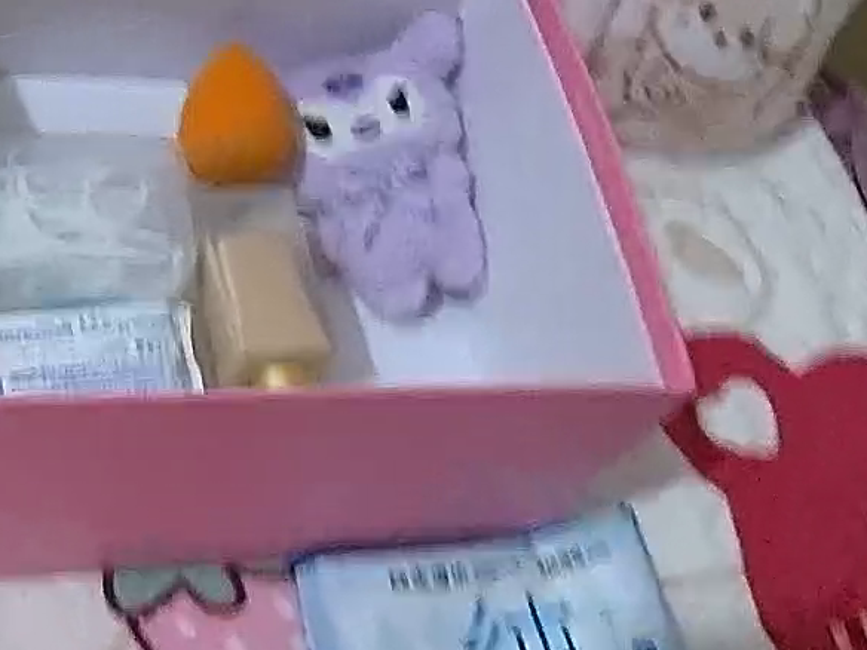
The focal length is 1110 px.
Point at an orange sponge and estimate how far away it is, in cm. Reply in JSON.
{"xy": [233, 115], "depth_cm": 36.5}
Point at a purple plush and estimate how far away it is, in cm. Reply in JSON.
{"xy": [398, 187], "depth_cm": 38.8}
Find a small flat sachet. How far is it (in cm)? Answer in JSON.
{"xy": [55, 352], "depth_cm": 32.7}
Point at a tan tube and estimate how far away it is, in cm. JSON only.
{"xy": [260, 299], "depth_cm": 35.1}
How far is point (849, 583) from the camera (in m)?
0.413
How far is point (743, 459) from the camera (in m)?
0.425
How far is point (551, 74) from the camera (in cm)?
35.3
